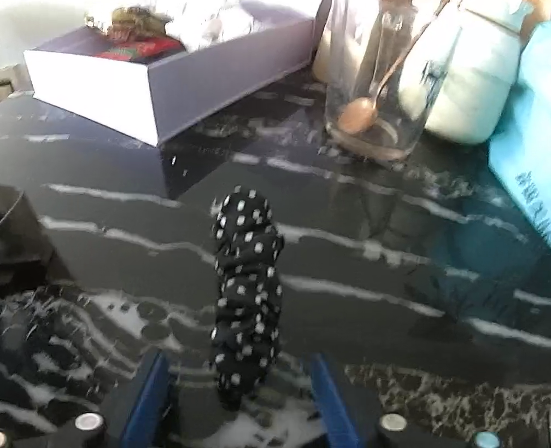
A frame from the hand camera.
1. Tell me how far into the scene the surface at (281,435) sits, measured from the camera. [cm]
10.9 cm, roughly.
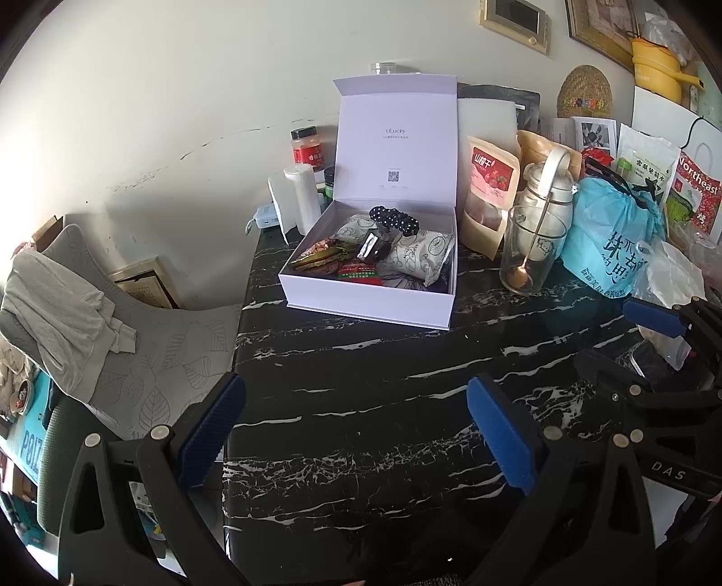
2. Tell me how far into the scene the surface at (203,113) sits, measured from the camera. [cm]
51.0 cm, roughly.
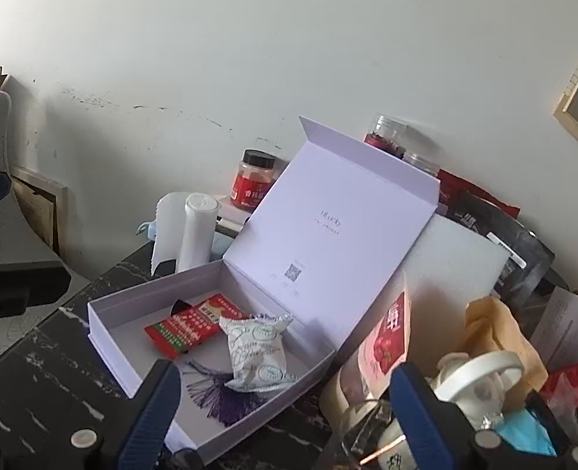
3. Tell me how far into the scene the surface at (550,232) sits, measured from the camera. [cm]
57.4 cm, roughly.
